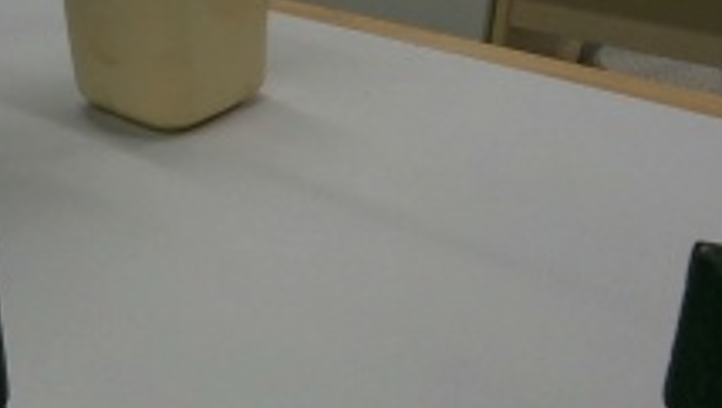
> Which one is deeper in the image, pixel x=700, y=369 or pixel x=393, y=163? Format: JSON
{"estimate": "pixel x=393, y=163"}
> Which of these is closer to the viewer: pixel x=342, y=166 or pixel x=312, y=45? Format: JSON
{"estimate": "pixel x=342, y=166"}
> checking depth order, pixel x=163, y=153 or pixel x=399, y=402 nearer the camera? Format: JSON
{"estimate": "pixel x=399, y=402"}
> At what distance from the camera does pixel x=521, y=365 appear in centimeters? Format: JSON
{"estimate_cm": 22.9}
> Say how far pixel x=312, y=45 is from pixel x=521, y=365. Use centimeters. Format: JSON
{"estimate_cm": 30.6}
